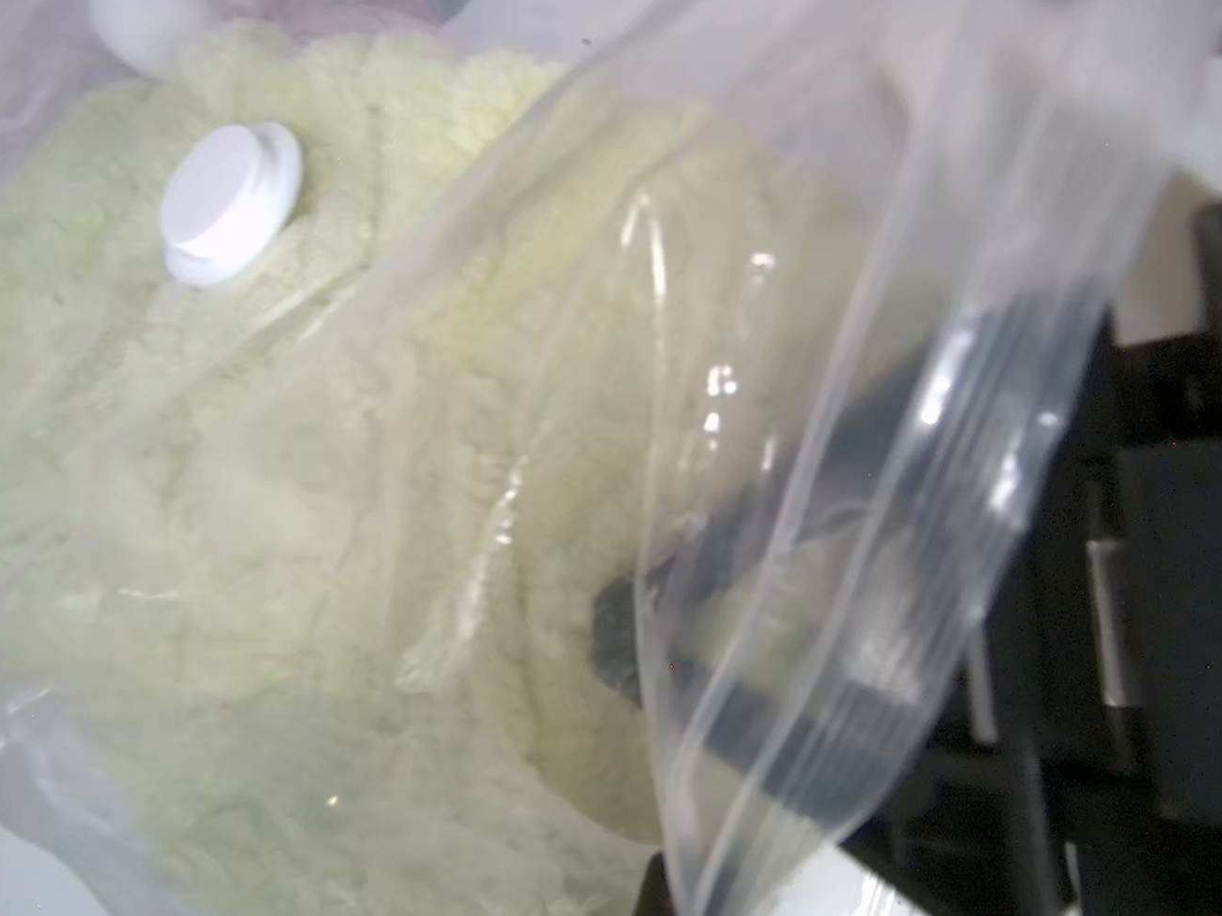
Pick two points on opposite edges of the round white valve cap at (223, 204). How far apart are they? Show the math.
Real size ≈ 5.0 cm
Edges: (168, 269), (287, 130)
Apparent size = sqrt((287 - 168)^2 + (269 - 130)^2) = 183 px
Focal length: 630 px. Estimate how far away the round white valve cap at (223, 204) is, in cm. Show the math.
Depth = focal length * real size / apparent size = 630 * 5.0 / 183 = 17.2 cm
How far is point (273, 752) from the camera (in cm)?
15.2
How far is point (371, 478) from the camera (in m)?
0.153
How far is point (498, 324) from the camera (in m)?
0.153
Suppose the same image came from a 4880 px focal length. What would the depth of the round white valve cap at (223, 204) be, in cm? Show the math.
Depth = focal length * real size / apparent size = 4880 * 5.0 / 183 = 133.3 cm
